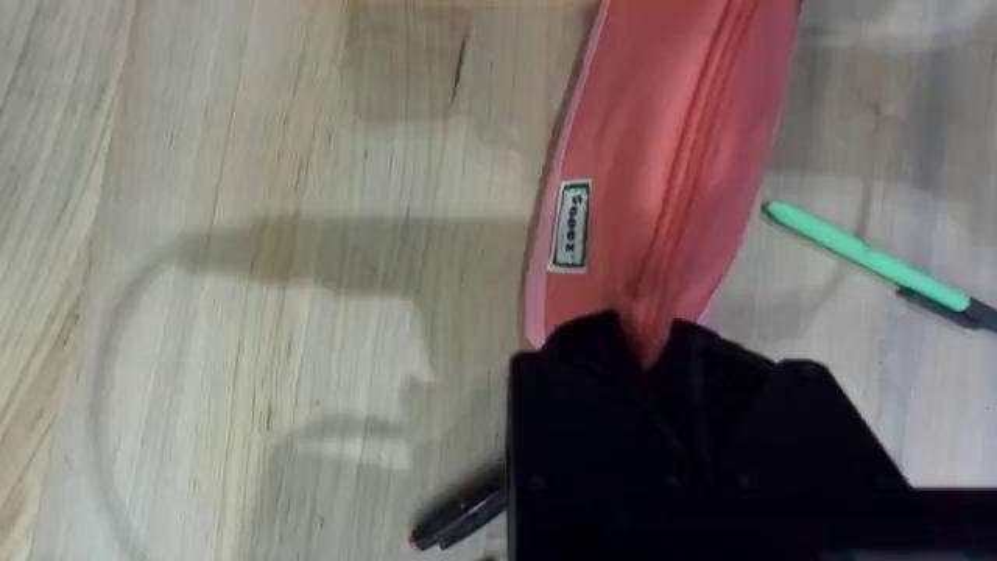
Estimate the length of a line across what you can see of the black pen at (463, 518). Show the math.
Actual size ≈ 1.7 cm
Opposite edges: (450, 498), (472, 532)
Apparent size = sqrt((472 - 450)^2 + (532 - 498)^2) = 40 px
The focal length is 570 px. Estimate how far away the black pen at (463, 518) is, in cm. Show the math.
Depth = focal length * actual size / apparent size = 570 * 1.7 / 40 = 24.2 cm
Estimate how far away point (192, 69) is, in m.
0.242
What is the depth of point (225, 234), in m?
0.242
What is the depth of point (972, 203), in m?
0.292
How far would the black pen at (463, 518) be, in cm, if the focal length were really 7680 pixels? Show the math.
Depth = focal length * actual size / apparent size = 7680 * 1.7 / 40 = 326.4 cm
